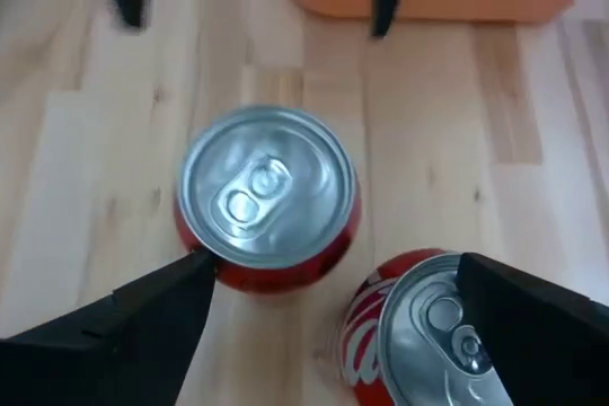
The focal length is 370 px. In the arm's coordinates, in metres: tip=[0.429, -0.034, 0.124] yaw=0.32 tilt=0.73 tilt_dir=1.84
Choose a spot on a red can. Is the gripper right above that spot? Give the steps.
Red can: pixel (268, 203)
Going straight down, the gripper lands at: (315, 311)
Offset right in the image ≈ -0.021 m
Offset up in the image ≈ 0.016 m
Image right, in the arm's axes = (cos(yaw), sin(yaw)) = (cos(0.32), sin(0.32)) = (0.949, 0.315)
Image up, in the arm's axes = (-sin(yaw), cos(yaw)) = (-0.315, 0.949)
Move = offset right × image right + offset up × image up = -0.021 × (0.949, 0.315) + 0.016 × (-0.315, 0.949) = (-0.025, 0.009) m
Target = tip + move = (0.429, -0.034) + (-0.025, 0.009) = (0.404, -0.025) m
Length of the move = √((-0.025)² + 0.009²) = 0.027 m
Lined up (within 0.02 m)? 0.027 ≥ 0.02, so no
